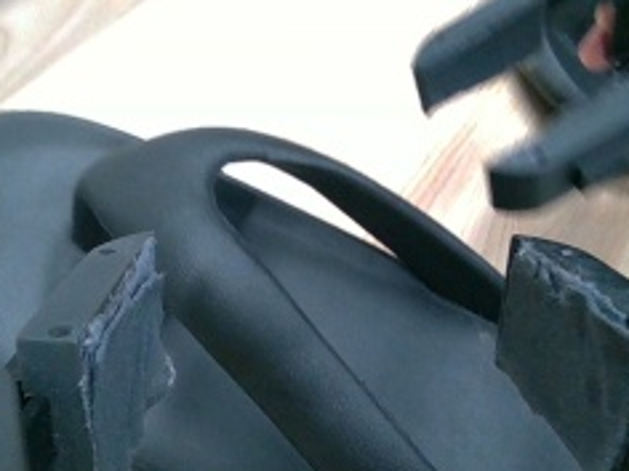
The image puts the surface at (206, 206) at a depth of 5.4 in.
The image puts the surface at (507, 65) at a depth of 7.1 in.
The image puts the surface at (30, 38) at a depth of 8.7 in.
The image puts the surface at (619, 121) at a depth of 5.5 in.
